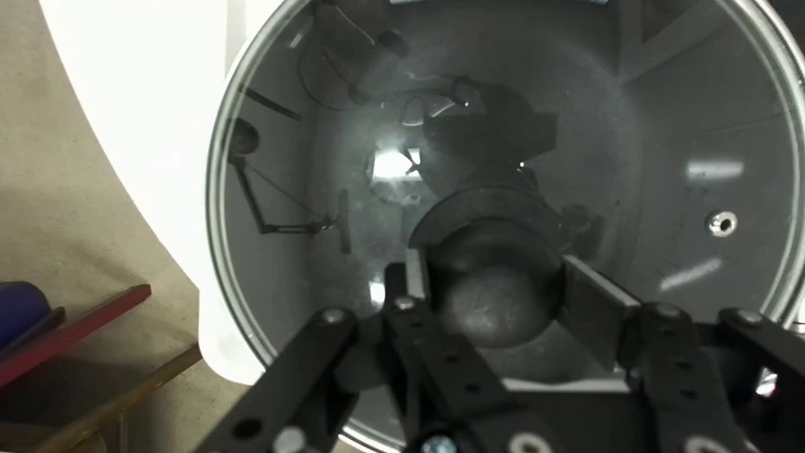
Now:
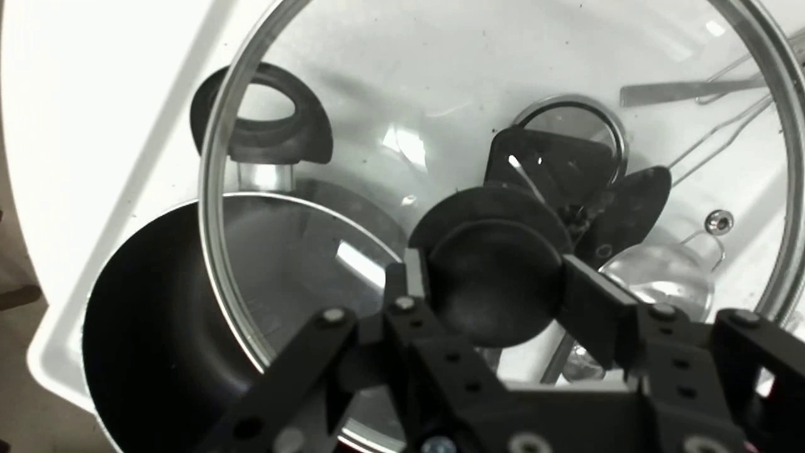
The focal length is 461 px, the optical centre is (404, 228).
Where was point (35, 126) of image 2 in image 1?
[115, 88]
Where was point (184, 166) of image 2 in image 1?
hidden
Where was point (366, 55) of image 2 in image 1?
out of view
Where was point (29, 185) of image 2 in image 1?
[137, 163]
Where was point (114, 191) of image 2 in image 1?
hidden
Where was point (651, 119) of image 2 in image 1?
out of view
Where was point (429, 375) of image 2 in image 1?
on the gripper
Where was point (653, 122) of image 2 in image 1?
out of view
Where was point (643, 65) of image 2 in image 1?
out of view
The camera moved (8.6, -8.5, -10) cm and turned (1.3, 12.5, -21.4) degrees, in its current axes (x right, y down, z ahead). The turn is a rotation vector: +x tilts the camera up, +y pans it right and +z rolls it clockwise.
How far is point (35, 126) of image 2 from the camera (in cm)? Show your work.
Same point in image 1: (115, 88)
Lens distortion: small
With the camera's turn undone = (115, 88) rotated by (-1.3, -12.5, 21.4) degrees = (44, -54)
Disparity in y = -54 - 126 = -180 px
Pixels from centre = -54 - 228 = -282 px
Depth = (focal length * move down - pixels from centre * move ahead) / disparity = (461 * (-8.5) - (-282) * (-10)) / (-180) = (-3918.5 - 2820) / (-180) = -6738.5 / (-180) = 37.4 cm
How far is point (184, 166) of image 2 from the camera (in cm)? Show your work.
Same point in image 1: hidden, so can't triangulate
Depth by eye ≈ 37.9 cm
